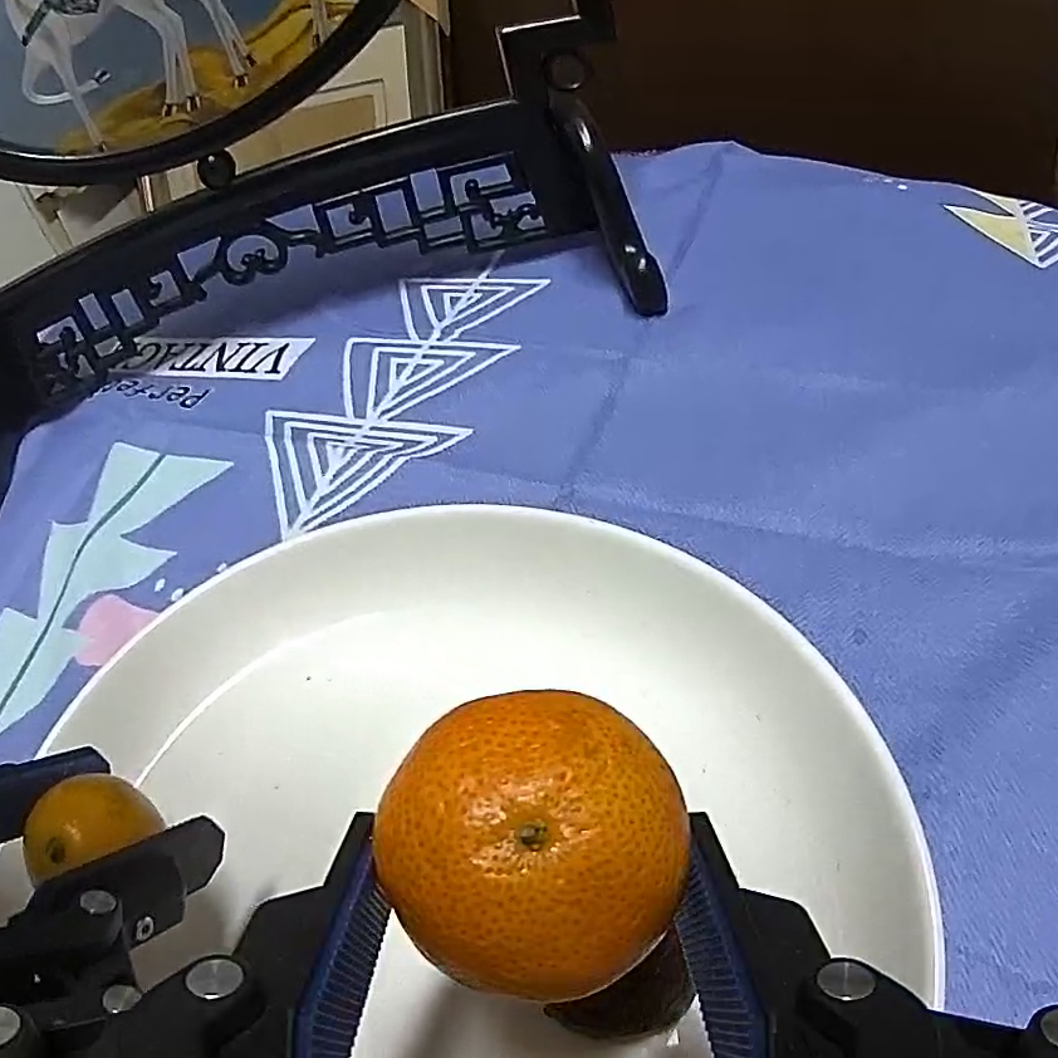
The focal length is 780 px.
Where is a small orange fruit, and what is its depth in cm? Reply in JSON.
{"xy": [532, 827], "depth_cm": 9.5}
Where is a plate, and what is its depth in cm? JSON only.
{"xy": [274, 696], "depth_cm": 23.4}
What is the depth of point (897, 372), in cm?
28.7
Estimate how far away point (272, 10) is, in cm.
24.7
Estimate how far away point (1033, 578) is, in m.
0.22
